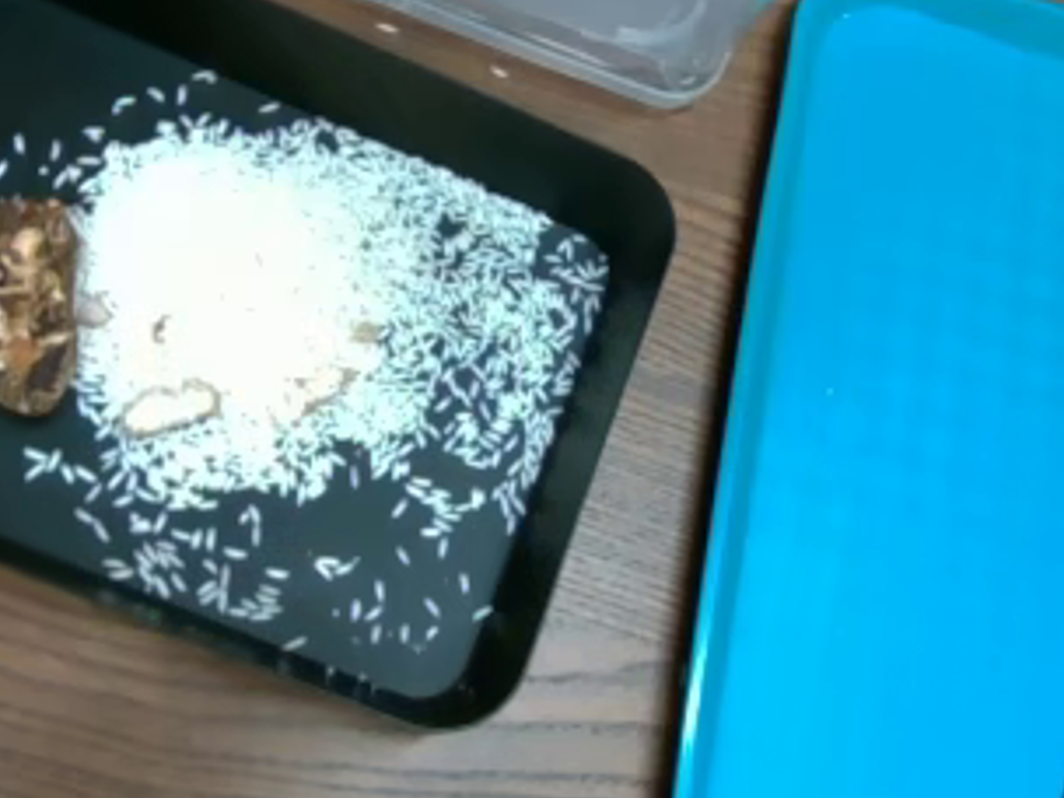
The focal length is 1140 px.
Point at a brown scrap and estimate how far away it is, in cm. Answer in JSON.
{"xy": [22, 246], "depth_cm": 32.6}
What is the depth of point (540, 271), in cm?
38.6
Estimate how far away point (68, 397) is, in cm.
34.1
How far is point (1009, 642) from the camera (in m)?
0.38
